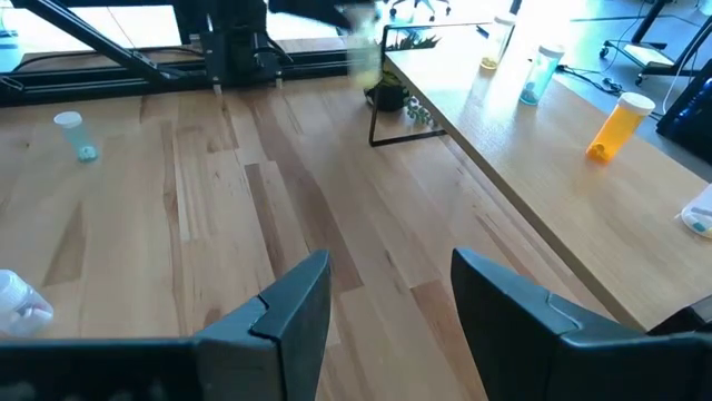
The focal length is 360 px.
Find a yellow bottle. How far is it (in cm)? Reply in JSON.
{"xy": [636, 106], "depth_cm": 29.7}
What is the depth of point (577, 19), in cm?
374.1
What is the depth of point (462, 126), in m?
0.36
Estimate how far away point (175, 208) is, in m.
0.43
